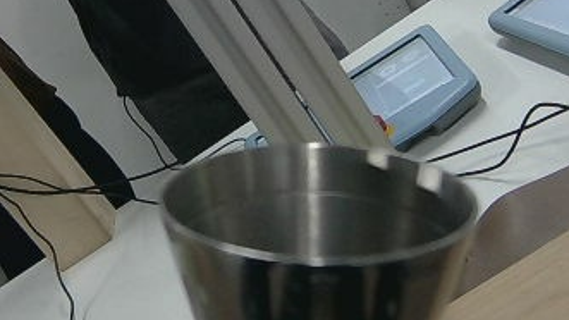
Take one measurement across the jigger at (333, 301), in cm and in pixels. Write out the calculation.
Physical size ≈ 5.8 cm
Opposite edges: (191, 301), (446, 301)
Size in pixels = 446 − 191 = 255 px
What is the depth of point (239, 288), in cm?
16.5
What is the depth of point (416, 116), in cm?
87.7
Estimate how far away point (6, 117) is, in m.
1.111
